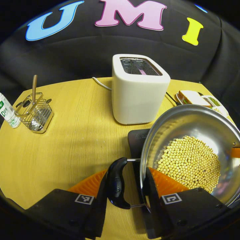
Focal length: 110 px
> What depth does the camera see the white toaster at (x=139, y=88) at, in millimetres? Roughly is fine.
190
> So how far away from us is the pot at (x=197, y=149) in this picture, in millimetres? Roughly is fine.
182
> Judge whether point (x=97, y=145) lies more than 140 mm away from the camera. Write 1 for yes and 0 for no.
1
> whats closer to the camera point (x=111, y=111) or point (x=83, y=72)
point (x=111, y=111)
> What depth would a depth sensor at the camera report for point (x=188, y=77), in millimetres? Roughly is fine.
602
